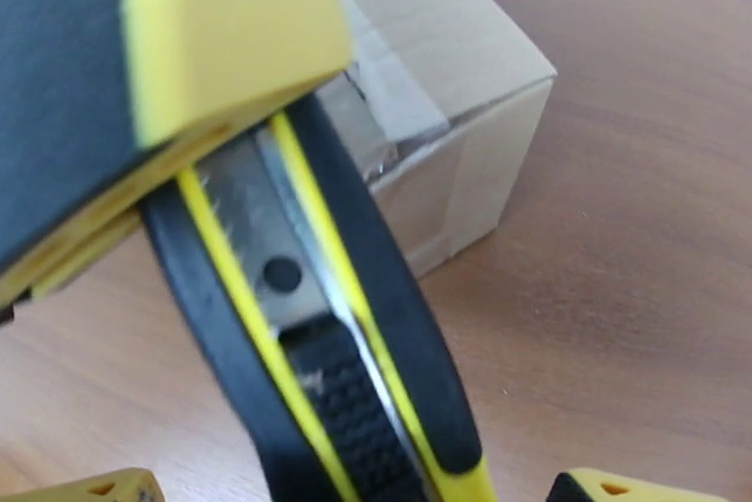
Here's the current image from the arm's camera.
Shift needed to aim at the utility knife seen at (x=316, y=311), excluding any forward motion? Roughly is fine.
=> Roughly 0.01 meters to the left and 0.05 meters up.
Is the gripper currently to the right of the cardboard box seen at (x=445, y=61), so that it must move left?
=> No.
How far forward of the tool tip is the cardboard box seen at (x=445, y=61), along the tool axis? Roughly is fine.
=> 0.10 meters.
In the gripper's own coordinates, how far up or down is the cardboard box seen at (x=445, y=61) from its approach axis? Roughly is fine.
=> The up/down offset of the cardboard box seen at (x=445, y=61) from the tool axis, in the gripper's frame, is 0.07 meters up.
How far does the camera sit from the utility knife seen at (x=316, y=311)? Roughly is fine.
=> It's roughly 0.07 meters from the lens.
